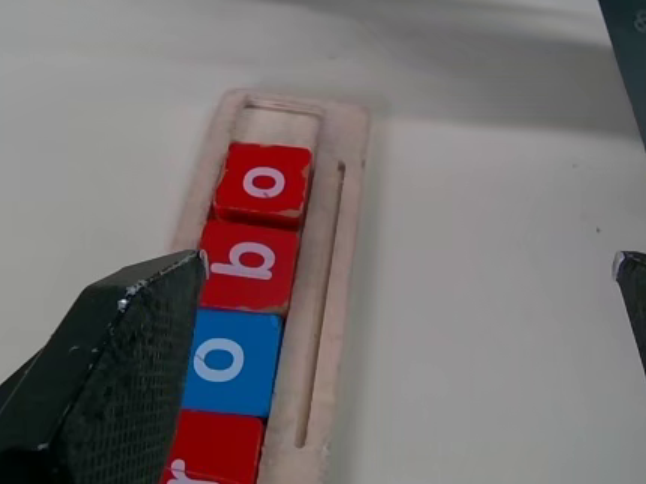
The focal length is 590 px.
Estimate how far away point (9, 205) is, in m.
0.203
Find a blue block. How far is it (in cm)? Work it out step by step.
Pixel: (233, 356)
Edges: (226, 413), (239, 311)
Size in the image = sqrt((239 - 226)**2 + (413 - 311)**2) = 103 px
True size ~ 3.1 cm
Distance from the camera = focal length * true size / size in the image = 590 * 3.1 / 103 = 17.8 cm
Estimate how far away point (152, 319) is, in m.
0.080
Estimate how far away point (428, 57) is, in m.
0.267
